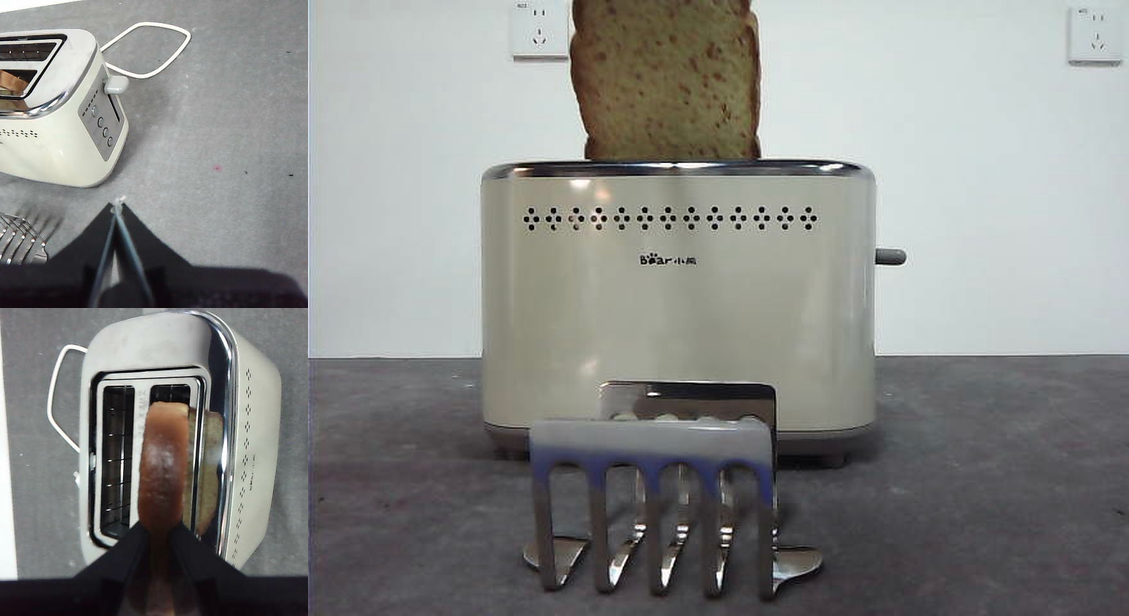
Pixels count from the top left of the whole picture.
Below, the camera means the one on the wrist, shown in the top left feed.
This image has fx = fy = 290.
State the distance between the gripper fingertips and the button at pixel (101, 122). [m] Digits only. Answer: 0.251
